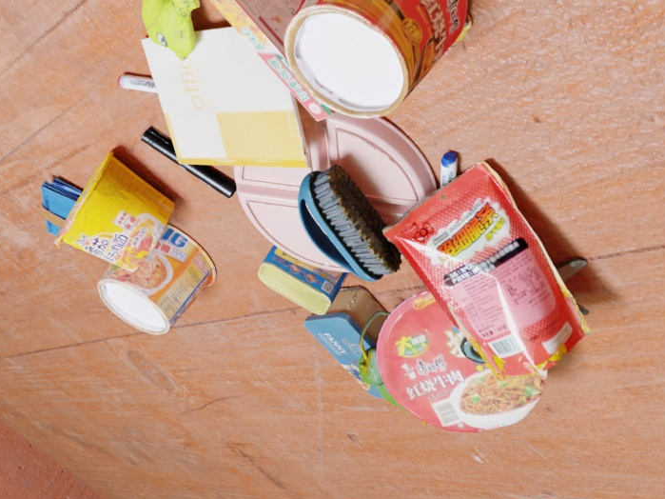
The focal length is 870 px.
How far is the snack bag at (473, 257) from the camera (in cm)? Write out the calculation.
Endpoints: (432, 193), (559, 361)
Real span ≈ 21.1 cm
Apparent span = sqrt((559 - 432)^2 + (361 - 193)^2) = 211 px
Depth = focal length * real span / apparent span = 870 * 21.1 / 211 = 87.0 cm
